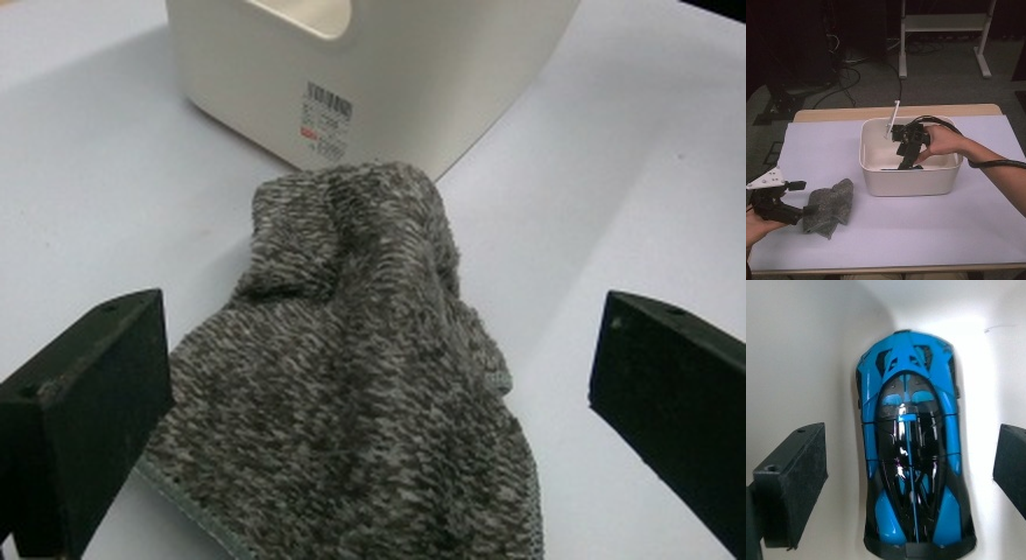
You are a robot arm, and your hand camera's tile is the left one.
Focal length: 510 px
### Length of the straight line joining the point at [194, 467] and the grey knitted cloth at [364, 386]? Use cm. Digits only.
5.9

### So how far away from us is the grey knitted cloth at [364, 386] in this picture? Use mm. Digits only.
130

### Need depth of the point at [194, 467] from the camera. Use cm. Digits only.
14.4

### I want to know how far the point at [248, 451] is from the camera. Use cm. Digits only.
14.3

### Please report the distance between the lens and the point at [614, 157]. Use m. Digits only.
0.352

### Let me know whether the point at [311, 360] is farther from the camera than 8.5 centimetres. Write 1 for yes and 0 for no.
1

